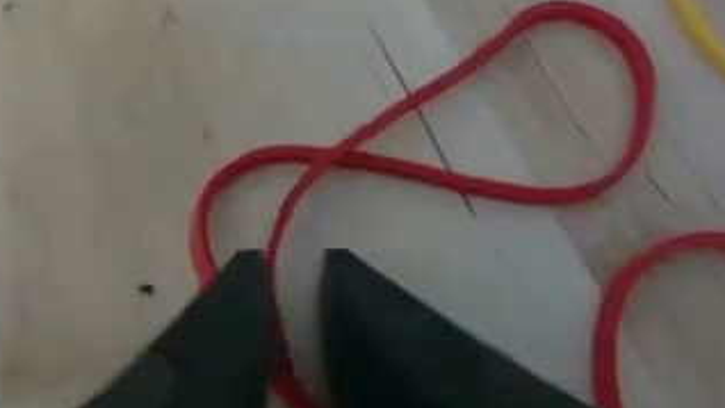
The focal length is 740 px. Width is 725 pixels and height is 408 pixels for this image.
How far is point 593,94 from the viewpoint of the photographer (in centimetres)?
11.3

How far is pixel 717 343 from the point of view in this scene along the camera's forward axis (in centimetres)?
10.6

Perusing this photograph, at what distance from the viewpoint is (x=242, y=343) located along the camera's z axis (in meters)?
0.075

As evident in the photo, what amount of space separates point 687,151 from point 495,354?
0.053 meters

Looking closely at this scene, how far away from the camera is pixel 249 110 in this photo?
0.337ft

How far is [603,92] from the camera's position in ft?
0.372

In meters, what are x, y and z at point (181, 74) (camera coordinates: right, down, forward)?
(-0.026, -0.019, 0.102)

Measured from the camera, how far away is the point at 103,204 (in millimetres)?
95

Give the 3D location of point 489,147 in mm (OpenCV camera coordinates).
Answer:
(17, -8, 108)

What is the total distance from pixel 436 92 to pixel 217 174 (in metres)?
0.034

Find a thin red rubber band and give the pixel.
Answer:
(450,160)

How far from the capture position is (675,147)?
11.3 centimetres

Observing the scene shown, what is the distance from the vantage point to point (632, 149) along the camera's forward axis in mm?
111

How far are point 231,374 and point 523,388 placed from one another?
0.026 meters

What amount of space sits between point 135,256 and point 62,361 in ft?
0.053
